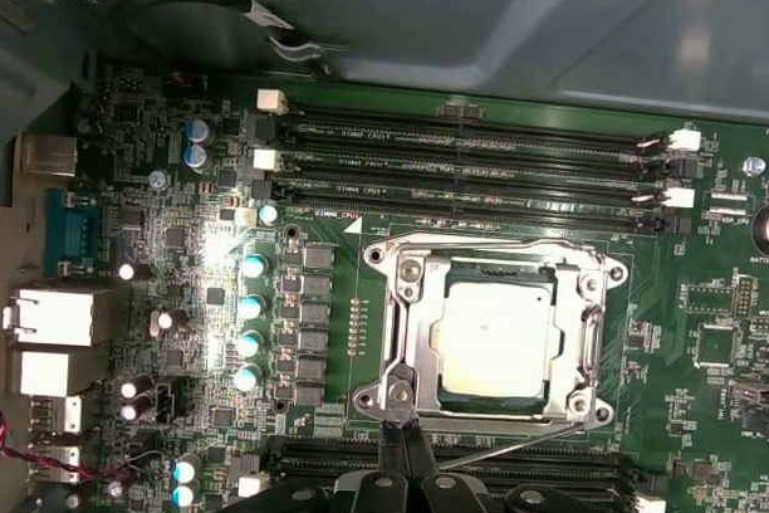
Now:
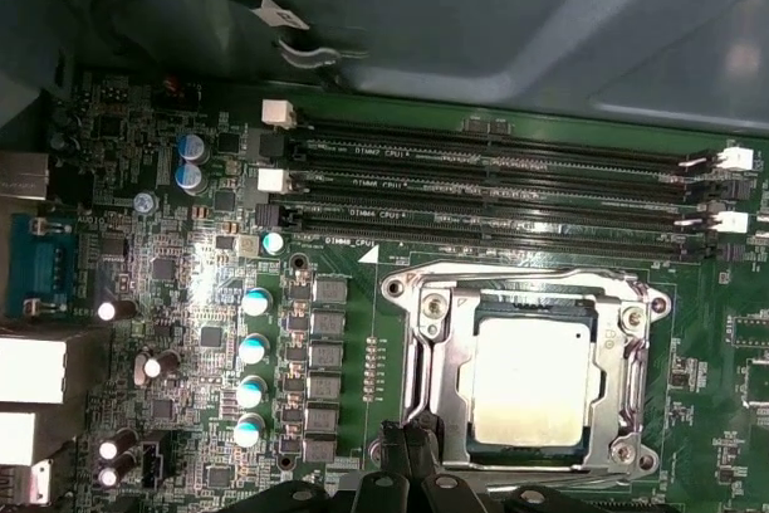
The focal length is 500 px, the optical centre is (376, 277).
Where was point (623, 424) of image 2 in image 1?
[581, 379]
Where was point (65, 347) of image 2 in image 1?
[93, 300]
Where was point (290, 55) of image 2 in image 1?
[281, 50]
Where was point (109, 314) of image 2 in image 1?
[129, 275]
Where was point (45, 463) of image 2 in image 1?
[77, 398]
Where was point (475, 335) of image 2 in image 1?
[446, 297]
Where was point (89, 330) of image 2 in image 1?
[112, 287]
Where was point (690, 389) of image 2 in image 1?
[645, 350]
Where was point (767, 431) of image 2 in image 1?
[716, 390]
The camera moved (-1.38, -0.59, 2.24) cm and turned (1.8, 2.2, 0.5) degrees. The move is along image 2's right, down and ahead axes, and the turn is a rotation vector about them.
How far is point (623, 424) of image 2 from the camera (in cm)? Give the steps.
In image 1: (581, 379)
Lens distortion: small
Without the rotation = (581, 379) rotated by (-1.8, -2.2, -0.5) degrees = (561, 392)
Parallax in x = 561 - 623 = -62 px
Pixels from centre = 561 - 376 = 185 px
Depth = (focal length * move right - pixels from centre * move ahead) / parallax = (500 * (-1.38) - 185 * 2.24) / (-62) = (-690 - 414.4) / (-62) = -1104.4 / (-62) = 17.8 cm
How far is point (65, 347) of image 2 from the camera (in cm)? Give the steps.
In image 1: (93, 300)
Lens distortion: small
Without the rotation = (93, 300) rotated by (-1.8, -2.2, -0.5) degrees = (67, 319)
Parallax in y = 319 - 347 = -28 px
Pixels from centre = 319 - 277 = 42 px
Depth = (focal length * move down - pixels from centre * move ahead) / parallax = (500 * (-0.59) - 42 * 2.24) / (-28) = (-295 - 94.08) / (-28) = -389.08 / (-28) = 13.9 cm
